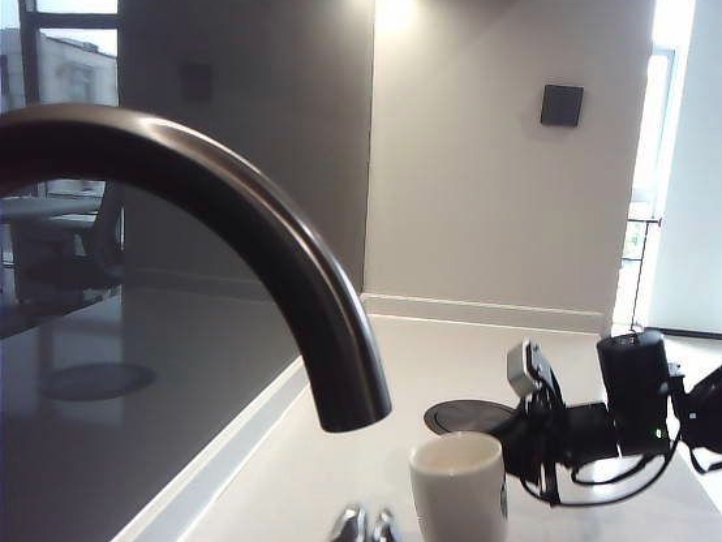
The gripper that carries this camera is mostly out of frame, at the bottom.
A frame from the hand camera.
(1) In the wrist image, what vertical offset does the curved spout at (82, 141) have from the end effector's pointing axis in millimeters?
Solution: In the wrist view, the vertical jog that puts the tool tip in line with the curved spout at (82, 141) is 37 mm up.
(2) Robot, how far are your fingertips from the mug at (459, 482) in millimeters?
Solution: Distance from the claw tips to the mug at (459, 482) is estimated at 431 mm.
(3) Determine the axial distance between the fingertips and the curved spout at (82, 141). I need it in millimeters.
Solution: Projected onto the approach axis, the distance from the fingertips to the curved spout at (82, 141) comes to 101 mm.
(4) is the curved spout at (82, 141) left of the jaws
Answer yes or no.
Solution: Yes.
